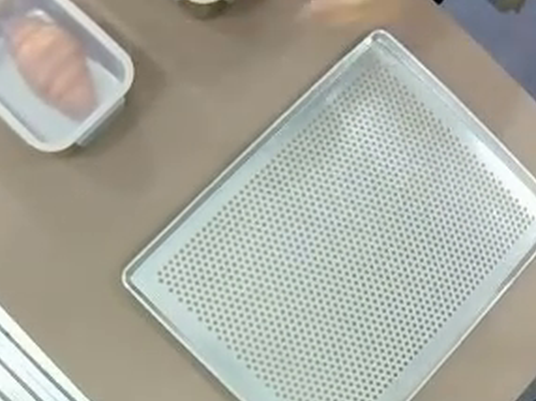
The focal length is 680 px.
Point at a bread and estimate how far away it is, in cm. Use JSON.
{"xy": [49, 57], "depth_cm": 67.4}
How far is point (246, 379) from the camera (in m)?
0.688
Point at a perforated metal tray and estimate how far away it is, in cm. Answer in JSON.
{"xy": [323, 276], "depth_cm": 70.5}
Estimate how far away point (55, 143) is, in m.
0.637
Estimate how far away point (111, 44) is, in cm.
65.4
